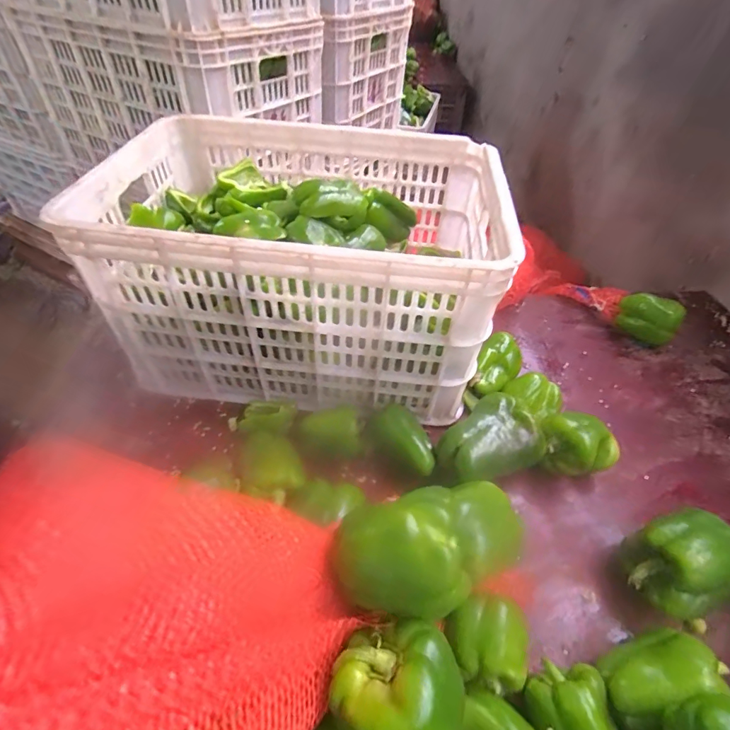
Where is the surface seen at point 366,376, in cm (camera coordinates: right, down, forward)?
(0.1, 1.6, 56.0)

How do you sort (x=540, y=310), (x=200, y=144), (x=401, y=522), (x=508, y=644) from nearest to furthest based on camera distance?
(x=401, y=522) → (x=508, y=644) → (x=200, y=144) → (x=540, y=310)

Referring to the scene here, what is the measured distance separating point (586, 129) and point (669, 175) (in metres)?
0.33

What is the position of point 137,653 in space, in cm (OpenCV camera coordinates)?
(-11.5, 14.6, 21.1)

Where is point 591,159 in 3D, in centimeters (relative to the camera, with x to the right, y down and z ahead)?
(84.8, -77.1, 156.2)

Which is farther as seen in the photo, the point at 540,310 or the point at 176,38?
the point at 540,310

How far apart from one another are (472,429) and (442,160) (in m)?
0.43

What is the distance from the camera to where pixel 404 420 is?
21.71 inches

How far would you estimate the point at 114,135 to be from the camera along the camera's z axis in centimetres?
80.5

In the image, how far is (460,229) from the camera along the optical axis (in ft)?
2.46

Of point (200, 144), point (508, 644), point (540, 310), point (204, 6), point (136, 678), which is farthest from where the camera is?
point (540, 310)

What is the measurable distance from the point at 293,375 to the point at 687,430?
0.61 meters

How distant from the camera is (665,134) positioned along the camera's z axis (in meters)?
1.32

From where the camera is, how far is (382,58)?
0.98m

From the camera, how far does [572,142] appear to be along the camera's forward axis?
1.59m

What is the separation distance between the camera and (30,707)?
174 millimetres

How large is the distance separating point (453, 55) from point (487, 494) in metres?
2.57

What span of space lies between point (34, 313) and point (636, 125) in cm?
204.3

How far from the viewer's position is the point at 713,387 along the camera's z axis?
0.70 metres

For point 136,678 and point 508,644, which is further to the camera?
point 508,644

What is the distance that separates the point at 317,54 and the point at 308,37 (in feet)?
0.17

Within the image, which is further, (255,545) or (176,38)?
(176,38)

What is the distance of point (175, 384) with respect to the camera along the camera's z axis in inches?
24.76
